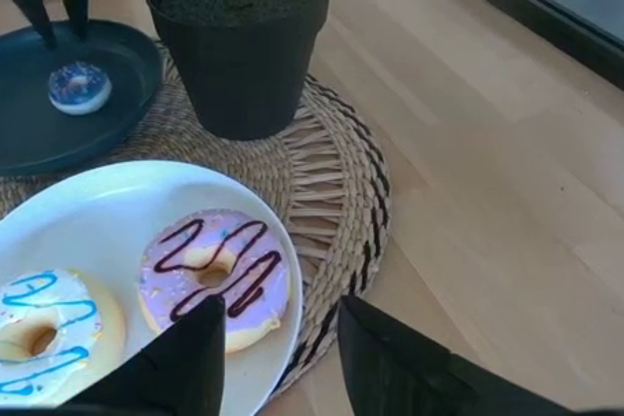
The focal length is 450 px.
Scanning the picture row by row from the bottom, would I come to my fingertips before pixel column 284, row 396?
no
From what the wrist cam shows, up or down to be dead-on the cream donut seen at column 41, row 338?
down
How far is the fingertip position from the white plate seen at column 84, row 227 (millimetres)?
~220 mm
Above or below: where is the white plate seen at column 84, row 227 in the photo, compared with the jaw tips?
above
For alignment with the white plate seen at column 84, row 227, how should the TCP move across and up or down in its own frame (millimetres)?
117 mm left / 36 mm down
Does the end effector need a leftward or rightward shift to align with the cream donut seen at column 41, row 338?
left
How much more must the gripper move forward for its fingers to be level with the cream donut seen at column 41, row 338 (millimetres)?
~103 mm
